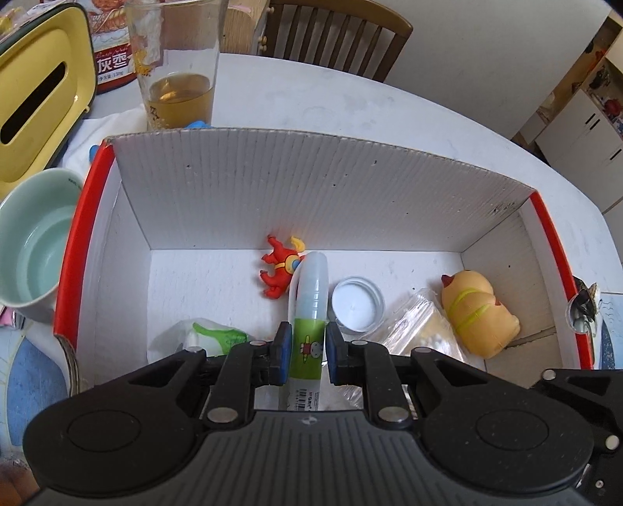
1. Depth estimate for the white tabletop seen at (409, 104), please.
Approximately 36.5 cm.
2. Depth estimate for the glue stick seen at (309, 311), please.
Approximately 16.9 cm.
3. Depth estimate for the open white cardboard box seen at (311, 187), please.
Approximately 15.6 cm.
